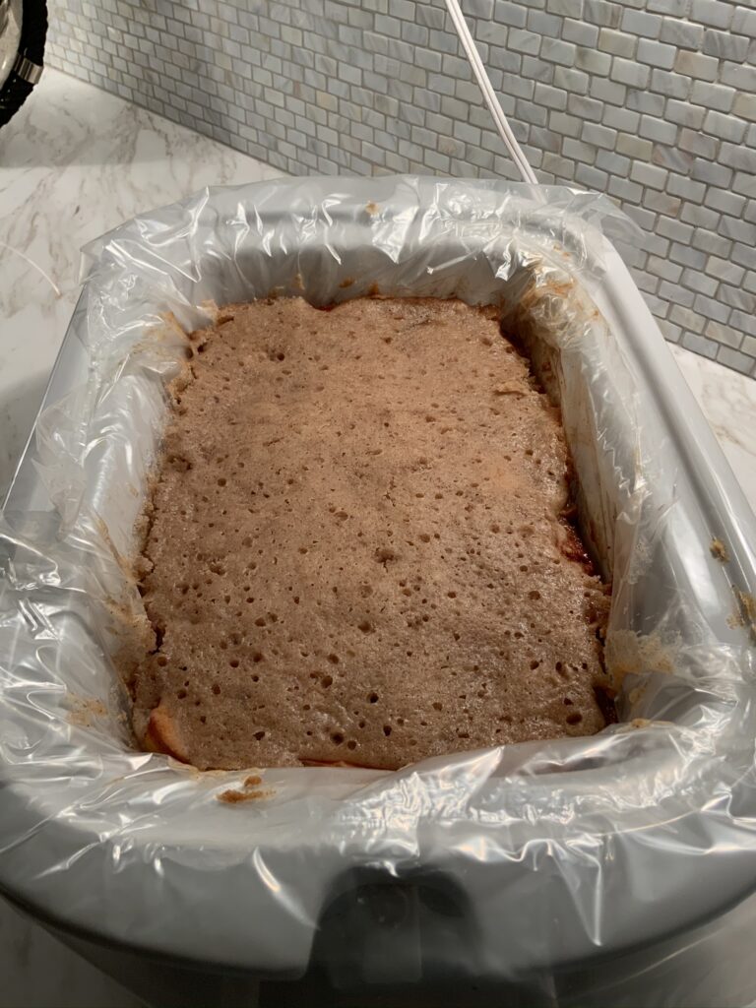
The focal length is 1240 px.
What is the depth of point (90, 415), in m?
0.64
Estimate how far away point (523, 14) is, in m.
0.77
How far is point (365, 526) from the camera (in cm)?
63.1
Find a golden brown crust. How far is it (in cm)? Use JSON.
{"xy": [363, 544], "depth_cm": 62.5}
